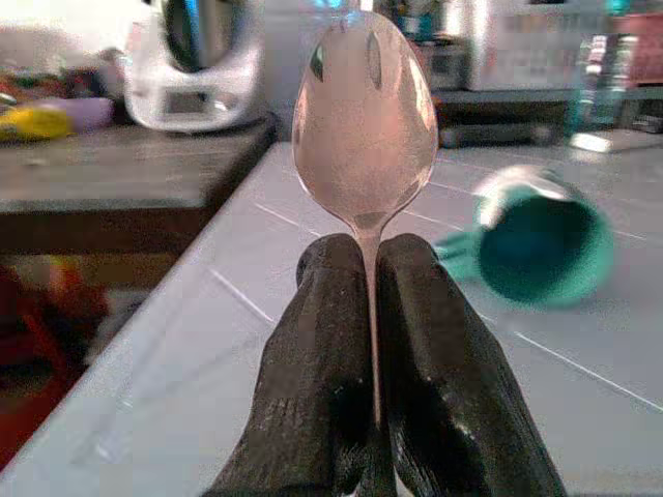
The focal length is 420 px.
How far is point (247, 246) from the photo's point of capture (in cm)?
36.5

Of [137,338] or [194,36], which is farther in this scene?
[194,36]

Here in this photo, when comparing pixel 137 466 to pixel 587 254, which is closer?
pixel 137 466

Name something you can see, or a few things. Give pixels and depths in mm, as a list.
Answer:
- glossy metal spoon [363, 118]: 119 mm

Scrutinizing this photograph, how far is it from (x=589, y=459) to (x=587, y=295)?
0.435 feet

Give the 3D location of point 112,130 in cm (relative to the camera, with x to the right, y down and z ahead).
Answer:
(-49.8, -25.5, 95.9)

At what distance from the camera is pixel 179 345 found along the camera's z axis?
241mm

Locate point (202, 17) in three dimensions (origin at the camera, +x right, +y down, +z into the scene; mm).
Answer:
(-256, -455, 843)

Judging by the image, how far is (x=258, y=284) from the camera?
0.995ft

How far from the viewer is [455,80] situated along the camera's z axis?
2.650 ft

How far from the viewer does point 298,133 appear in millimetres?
123

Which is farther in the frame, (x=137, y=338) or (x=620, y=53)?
(x=620, y=53)

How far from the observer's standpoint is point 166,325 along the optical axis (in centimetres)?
26.0

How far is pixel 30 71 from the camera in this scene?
100.0 cm

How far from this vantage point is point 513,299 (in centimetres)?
27.1

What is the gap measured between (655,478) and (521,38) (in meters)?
0.78

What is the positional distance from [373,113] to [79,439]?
18.6 centimetres

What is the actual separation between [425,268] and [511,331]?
0.19 meters
